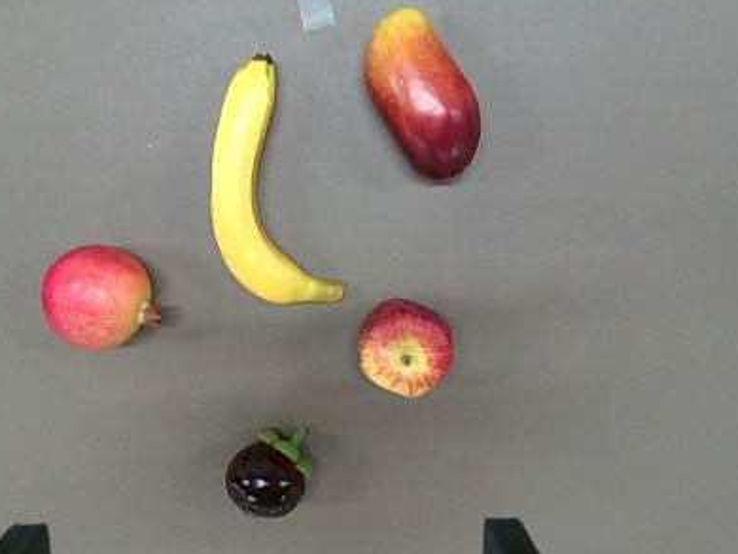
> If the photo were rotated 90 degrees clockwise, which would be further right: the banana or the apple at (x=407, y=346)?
The banana.
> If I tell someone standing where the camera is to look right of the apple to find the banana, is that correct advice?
No.
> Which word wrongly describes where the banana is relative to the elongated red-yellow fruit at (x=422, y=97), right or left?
Right.
